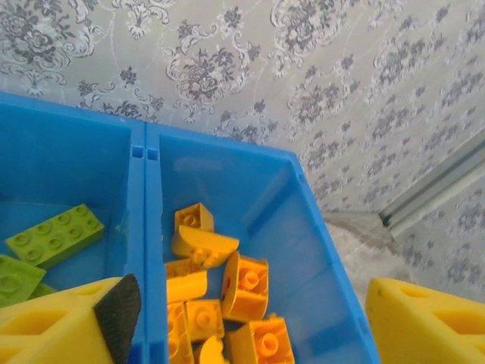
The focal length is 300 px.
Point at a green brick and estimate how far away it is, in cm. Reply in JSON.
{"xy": [46, 244], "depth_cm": 23.6}
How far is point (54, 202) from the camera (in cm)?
26.6
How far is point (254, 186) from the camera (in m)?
0.30
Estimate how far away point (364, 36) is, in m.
0.25
